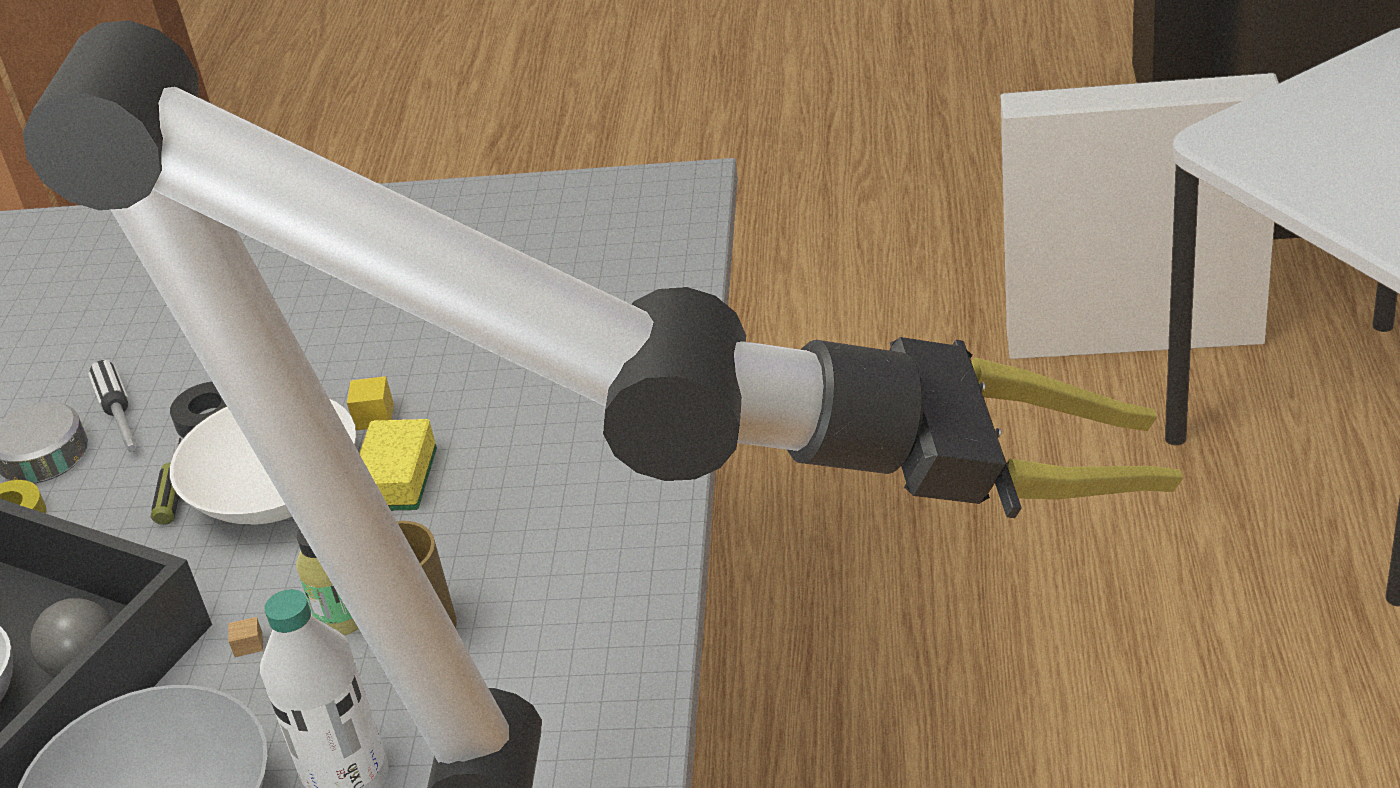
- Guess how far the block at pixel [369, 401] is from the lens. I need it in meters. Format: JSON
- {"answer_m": 1.77}
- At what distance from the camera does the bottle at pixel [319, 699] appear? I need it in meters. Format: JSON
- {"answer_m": 1.36}
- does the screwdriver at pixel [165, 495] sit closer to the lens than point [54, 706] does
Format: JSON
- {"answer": false}
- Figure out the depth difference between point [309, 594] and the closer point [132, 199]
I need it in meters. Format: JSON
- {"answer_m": 0.59}
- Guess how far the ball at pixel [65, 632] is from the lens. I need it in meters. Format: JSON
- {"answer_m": 1.53}
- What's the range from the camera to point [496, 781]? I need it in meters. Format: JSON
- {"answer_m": 1.24}
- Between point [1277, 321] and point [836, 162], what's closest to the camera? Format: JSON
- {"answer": "point [1277, 321]"}
